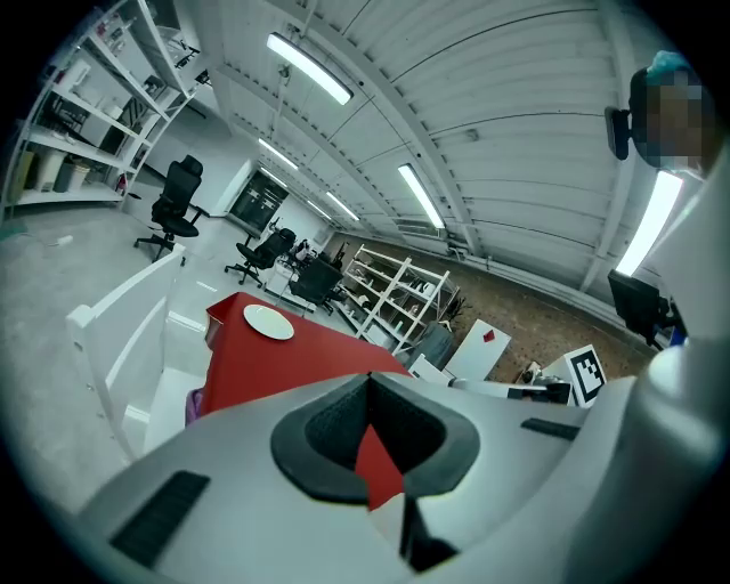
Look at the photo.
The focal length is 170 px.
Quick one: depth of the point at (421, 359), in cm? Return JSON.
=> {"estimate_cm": 104.5}
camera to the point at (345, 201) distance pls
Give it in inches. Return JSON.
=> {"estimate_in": 181.9}
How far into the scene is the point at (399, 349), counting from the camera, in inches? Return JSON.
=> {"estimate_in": 105.5}
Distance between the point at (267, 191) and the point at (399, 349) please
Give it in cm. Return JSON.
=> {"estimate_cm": 523.2}
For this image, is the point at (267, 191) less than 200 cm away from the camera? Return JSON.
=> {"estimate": false}
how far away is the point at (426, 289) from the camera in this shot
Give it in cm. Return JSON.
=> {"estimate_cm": 295.6}
